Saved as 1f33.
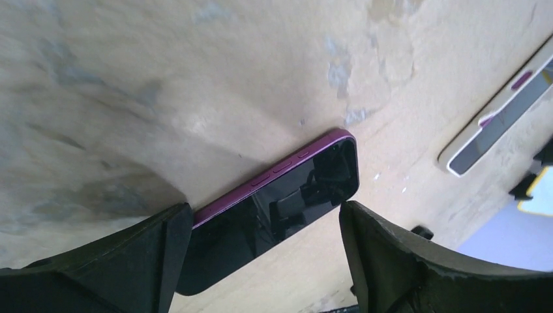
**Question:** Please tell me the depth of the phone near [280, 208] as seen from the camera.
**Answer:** 7.1 inches

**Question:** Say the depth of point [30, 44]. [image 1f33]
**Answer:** 3.1 inches

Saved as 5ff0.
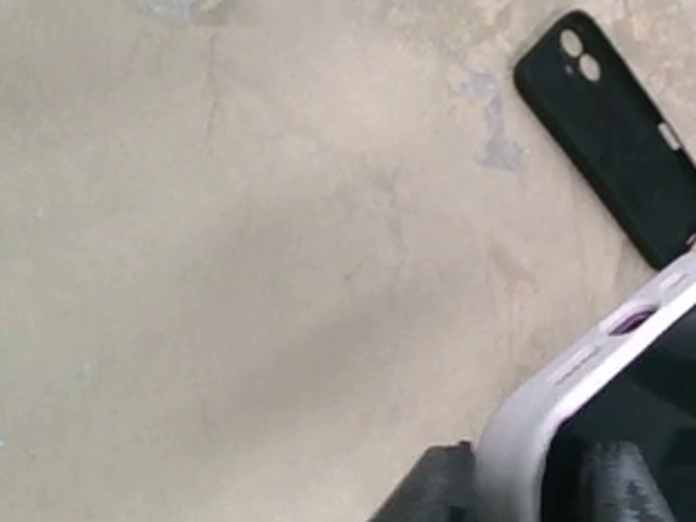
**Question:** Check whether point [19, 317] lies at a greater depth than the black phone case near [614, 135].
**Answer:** no

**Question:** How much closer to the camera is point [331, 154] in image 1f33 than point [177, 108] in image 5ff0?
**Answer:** 9.6 inches

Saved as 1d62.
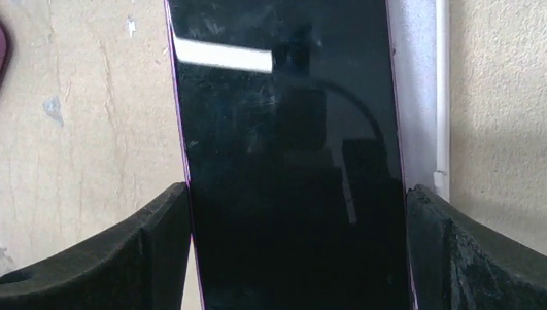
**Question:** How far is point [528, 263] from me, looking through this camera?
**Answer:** 3.2 inches

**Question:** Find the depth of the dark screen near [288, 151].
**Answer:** 5.7 inches

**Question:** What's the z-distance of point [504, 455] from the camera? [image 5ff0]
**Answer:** 5.2 inches

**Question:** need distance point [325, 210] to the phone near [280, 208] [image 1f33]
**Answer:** 1.7 inches

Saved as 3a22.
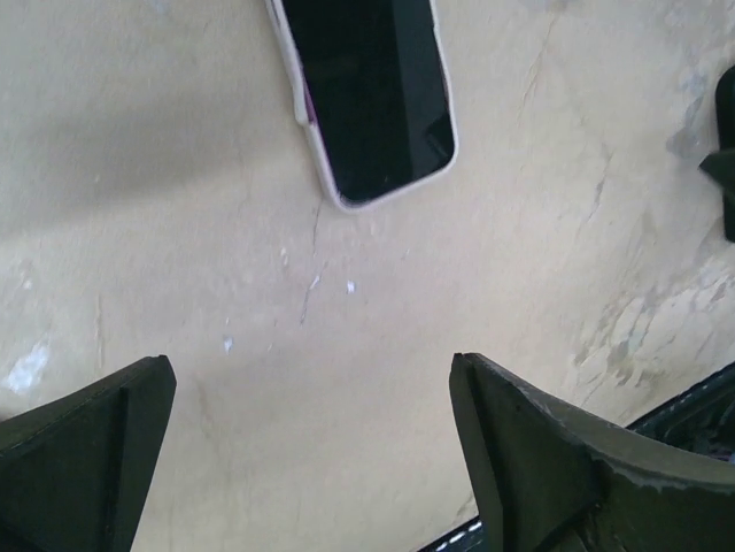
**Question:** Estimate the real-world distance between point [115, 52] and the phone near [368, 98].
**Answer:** 4.2 inches

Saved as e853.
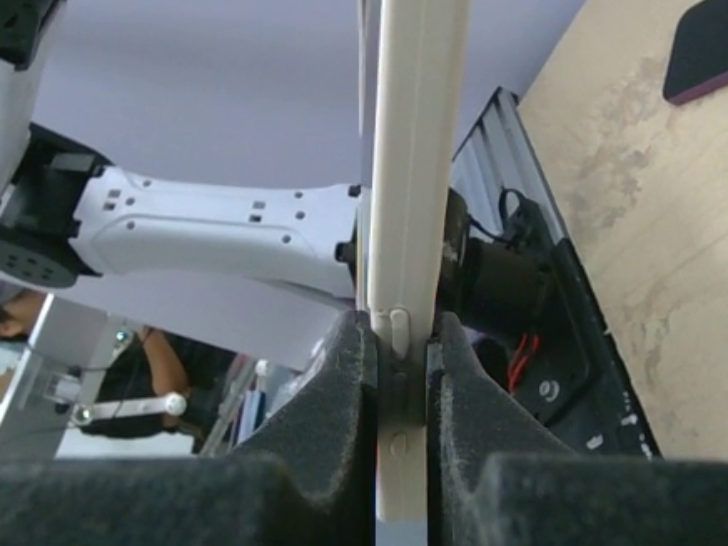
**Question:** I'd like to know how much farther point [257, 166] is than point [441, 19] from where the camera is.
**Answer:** 27.1 inches

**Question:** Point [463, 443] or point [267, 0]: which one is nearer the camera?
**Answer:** point [463, 443]

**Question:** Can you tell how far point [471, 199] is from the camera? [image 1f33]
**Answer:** 18.8 inches

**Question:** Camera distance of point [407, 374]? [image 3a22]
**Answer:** 12.1 inches

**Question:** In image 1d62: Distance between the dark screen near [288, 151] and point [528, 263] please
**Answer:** 3.2 inches

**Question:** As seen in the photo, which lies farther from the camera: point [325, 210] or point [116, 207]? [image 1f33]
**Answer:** point [325, 210]

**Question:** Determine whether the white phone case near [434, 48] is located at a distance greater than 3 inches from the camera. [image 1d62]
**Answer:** yes

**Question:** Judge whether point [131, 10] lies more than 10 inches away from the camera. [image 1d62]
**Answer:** no

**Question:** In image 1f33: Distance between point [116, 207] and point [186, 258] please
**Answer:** 2.2 inches

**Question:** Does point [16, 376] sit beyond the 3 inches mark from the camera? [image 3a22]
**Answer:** yes

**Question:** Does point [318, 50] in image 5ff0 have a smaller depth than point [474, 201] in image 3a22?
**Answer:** no

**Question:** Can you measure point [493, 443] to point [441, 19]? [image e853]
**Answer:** 2.1 inches

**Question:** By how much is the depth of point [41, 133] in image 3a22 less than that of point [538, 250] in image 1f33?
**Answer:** 19.7 inches

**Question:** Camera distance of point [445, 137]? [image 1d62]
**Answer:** 6.0 inches

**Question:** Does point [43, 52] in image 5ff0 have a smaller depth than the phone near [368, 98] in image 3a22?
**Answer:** no

